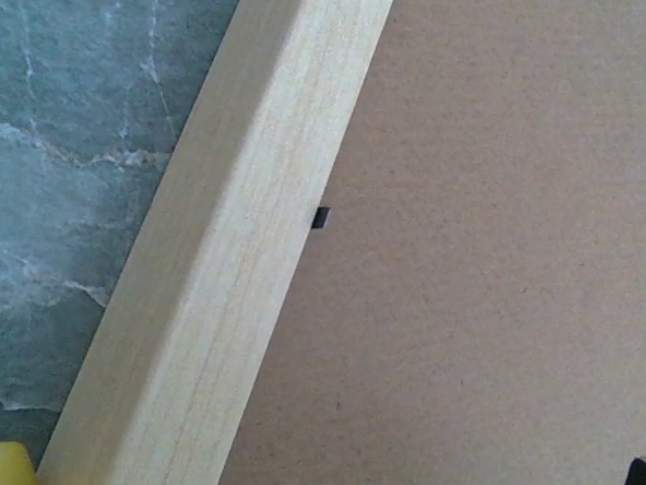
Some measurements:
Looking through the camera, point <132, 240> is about 10.8 cm away.
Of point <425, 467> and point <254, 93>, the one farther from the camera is point <425, 467>.
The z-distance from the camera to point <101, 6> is 10.4 cm.
